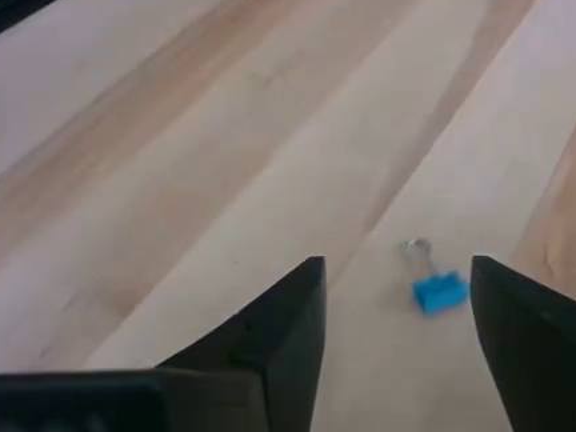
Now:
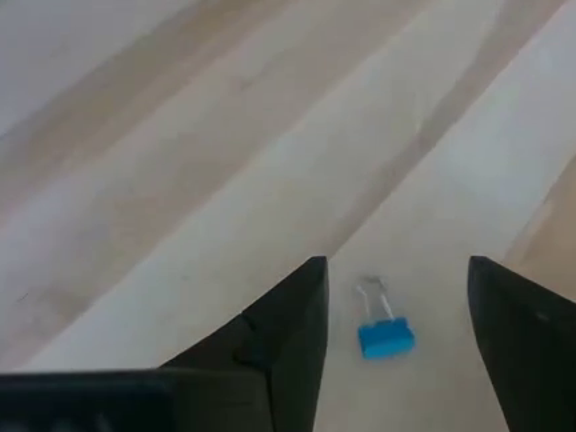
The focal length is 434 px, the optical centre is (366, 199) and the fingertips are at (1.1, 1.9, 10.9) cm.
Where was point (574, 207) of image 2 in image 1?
out of view
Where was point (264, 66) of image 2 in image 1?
[279, 65]
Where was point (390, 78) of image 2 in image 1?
[396, 68]
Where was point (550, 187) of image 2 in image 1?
[564, 145]
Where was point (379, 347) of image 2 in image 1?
[435, 299]
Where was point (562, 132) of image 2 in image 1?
[564, 98]
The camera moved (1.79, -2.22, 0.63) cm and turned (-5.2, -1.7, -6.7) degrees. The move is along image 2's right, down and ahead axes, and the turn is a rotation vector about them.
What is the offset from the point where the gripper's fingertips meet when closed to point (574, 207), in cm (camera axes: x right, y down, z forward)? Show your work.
Same point in image 1: out of view, so can't triangulate
Estimated depth ≈ 15.3 cm
Right of the camera = (x - centre x) · depth / focal length = (574 - 366) · 15.3 / 434 = 7.3 cm
Down from the camera = (y - centre y) · depth / focal length = (207 - 199) · 15.3 / 434 = 0.3 cm
From the fingertips = (right, down, depth) - fingertips = (7.3, 0.3, 15.3) - (1.1, 1.9, 10.9) = (6.2, -1.6, 4.4) cm
If I closed now, would that point be between the fingertips? no
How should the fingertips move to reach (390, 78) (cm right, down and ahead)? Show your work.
Same point in image 1: (396, 68)
Lens distortion: small
With the camera's turn undone = (396, 68) rotated by (5.2, 1.7, 6.7) degrees = (428, 29)
Parallax in y = 29 - 78 = -49 px
Pixels from centre = 29 - 199 = -170 px
Depth = (focal length · move down - pixels from centre · move ahead) / parallax = (434 · (-2.22) - (-170) · 0.63) / (-49) = (-963.48 - (-107.1)) / (-49) = -856.38 / (-49) = 17.5 cm
Right of the camera = (x - centre x) · depth / focal length = (390 - 366) · 17.5 / 434 = 1.0 cm
Down from the camera = (y - centre y) · depth / focal length = (78 - 199) · 17.5 / 434 = -4.9 cm
From the fingertips = (right, down, depth) - fingertips = (1.0, -4.9, 17.5) - (1.1, 1.9, 10.9) = (-0.1, -6.8, 6.6) cm
If I closed now, would that point be between the fingertips? no
